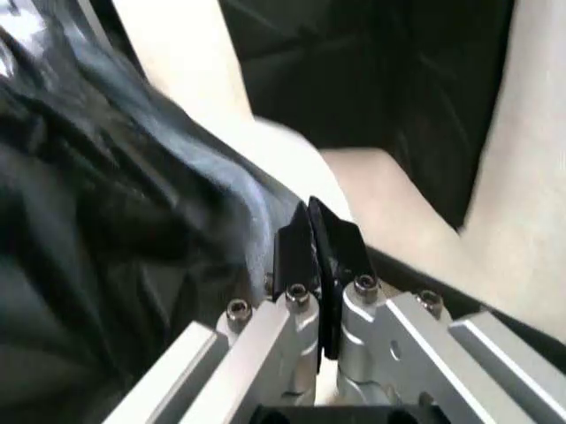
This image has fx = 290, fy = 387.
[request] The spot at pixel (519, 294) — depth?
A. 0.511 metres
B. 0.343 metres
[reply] B
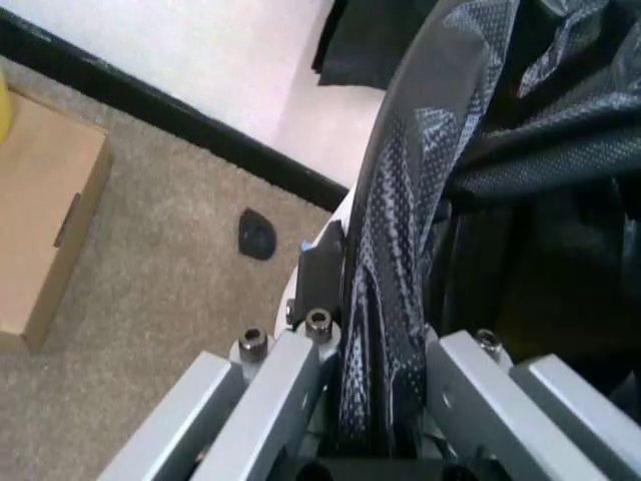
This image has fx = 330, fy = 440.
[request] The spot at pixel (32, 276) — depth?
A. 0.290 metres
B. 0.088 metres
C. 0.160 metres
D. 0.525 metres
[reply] A
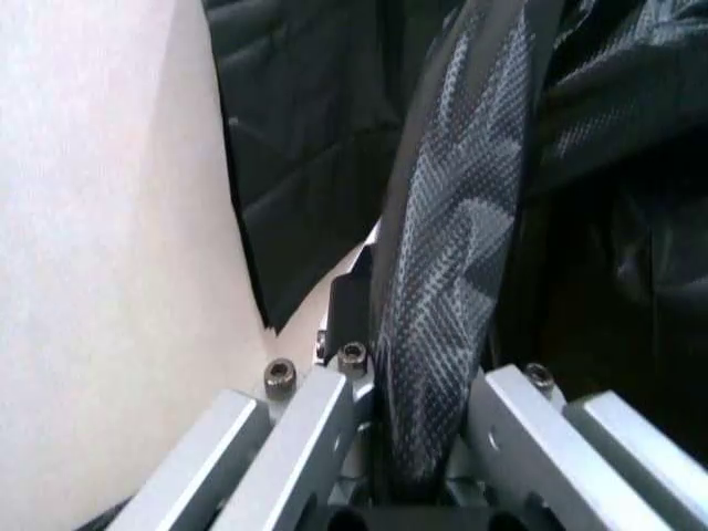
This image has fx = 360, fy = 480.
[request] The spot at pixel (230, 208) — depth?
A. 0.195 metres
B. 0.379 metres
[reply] B
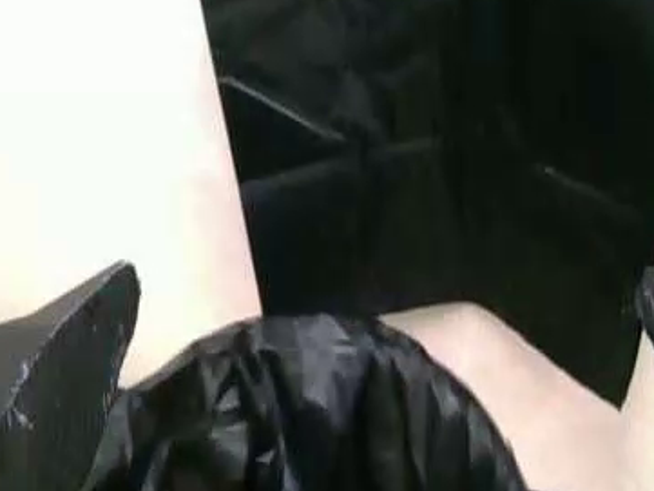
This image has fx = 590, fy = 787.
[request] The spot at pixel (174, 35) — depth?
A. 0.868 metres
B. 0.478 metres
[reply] B
